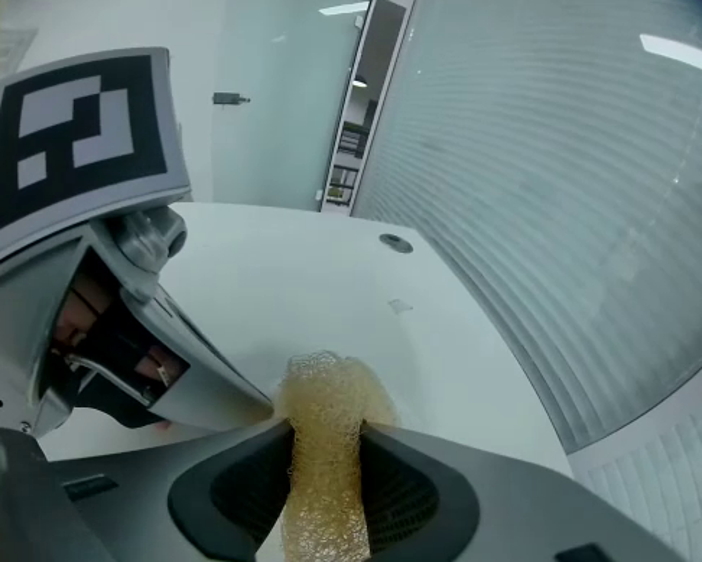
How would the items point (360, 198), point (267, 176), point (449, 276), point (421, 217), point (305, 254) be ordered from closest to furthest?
1. point (305, 254)
2. point (449, 276)
3. point (421, 217)
4. point (360, 198)
5. point (267, 176)

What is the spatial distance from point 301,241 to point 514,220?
36.3cm

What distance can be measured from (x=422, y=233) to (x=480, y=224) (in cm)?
18.8

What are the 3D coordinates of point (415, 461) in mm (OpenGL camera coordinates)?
(23, -60, -58)

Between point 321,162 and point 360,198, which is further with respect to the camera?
point 321,162

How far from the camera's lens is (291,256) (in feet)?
0.937

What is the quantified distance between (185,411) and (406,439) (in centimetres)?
9.3

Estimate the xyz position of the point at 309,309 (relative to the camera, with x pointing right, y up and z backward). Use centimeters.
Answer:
(-4.2, -3.0, -22.0)

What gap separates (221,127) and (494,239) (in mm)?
1681

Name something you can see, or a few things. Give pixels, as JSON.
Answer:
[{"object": "yellow mesh scrubber", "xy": [325, 441]}]

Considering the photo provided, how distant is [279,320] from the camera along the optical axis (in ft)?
0.649

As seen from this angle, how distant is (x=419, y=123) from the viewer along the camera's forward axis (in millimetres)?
590

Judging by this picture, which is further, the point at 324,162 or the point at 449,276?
the point at 324,162

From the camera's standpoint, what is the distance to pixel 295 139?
58.82 inches

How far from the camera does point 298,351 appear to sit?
177mm

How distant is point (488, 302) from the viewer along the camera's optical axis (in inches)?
14.85

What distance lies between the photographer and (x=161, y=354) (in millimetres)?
57

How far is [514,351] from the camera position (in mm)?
312
